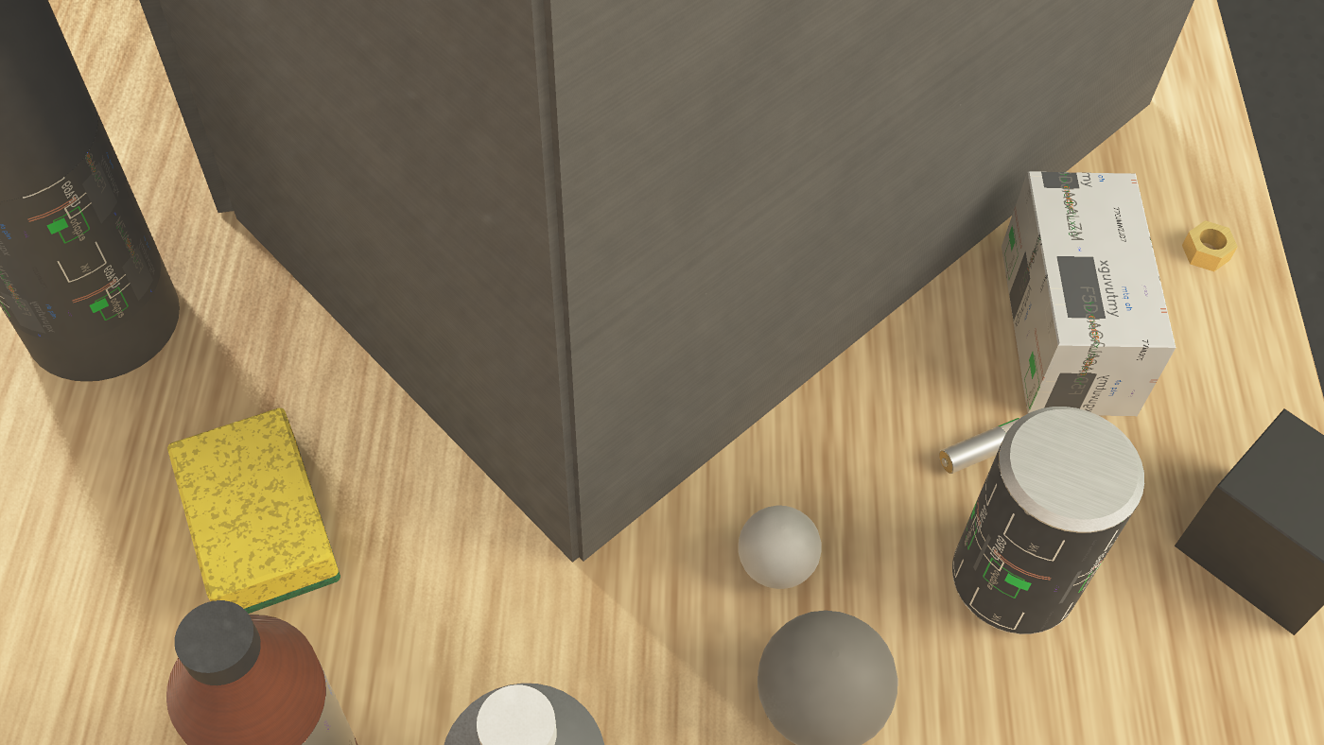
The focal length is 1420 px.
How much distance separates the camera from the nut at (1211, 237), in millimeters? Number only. 873
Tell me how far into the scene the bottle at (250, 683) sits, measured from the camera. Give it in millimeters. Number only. 560
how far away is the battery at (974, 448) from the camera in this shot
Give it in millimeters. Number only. 776
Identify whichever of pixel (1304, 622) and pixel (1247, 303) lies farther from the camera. pixel (1247, 303)
